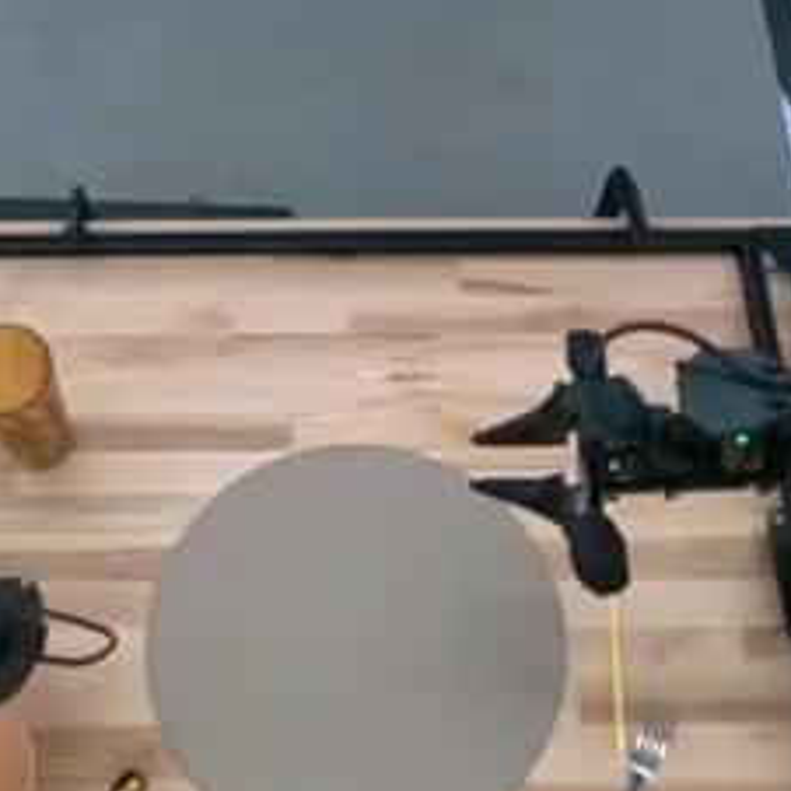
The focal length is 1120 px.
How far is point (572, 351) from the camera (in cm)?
82.0
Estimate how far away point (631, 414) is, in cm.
75.0
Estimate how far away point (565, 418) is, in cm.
82.1
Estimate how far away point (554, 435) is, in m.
0.839
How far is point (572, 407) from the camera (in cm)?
81.0
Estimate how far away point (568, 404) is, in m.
0.812
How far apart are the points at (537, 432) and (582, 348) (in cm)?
7.1
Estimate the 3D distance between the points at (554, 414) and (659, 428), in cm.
7.5
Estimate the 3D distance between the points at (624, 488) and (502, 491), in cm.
8.6
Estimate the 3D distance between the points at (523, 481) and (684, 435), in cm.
11.6
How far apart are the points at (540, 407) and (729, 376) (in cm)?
15.5
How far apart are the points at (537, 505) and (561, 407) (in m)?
0.074
